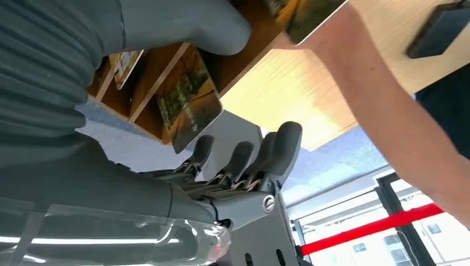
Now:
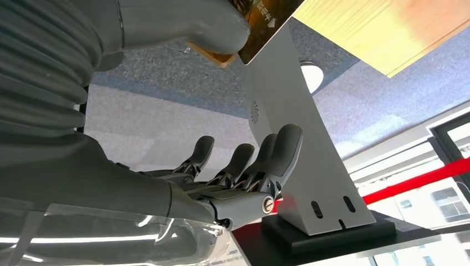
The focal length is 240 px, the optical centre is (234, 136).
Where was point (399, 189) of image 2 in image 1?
[337, 240]
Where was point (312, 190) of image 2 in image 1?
[247, 241]
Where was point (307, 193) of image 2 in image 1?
[242, 244]
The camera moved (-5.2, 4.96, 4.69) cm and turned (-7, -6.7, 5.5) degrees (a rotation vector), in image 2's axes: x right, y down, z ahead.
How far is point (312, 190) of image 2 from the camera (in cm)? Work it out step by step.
Match in image 1: (247, 241)
Lens distortion: small
With the camera's turn undone = (247, 241) rotated by (7, 6.7, -5.5) degrees = (283, 206)
Shift in x = 283 - 312 = -29 px
Pixels from centre = 283 - 234 = 49 px
Depth = (focal length * move right - pixels from centre * move ahead) / shift = (240 * (-5.2) - 49 * 4.69) / (-29) = (-1248 - 229.81) / (-29) = -1477.81 / (-29) = 51.0 cm
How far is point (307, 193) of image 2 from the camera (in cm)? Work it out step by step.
Match in image 1: (242, 244)
Lens distortion: small
With the camera's turn undone = (242, 244) rotated by (7, 6.7, -5.5) degrees = (278, 209)
Shift in x = 278 - 307 = -29 px
Pixels from centre = 278 - 234 = 44 px
Depth = (focal length * move right - pixels from centre * move ahead) / shift = (240 * (-5.2) - 44 * 4.69) / (-29) = (-1248 - 206.36) / (-29) = -1454.36 / (-29) = 50.2 cm
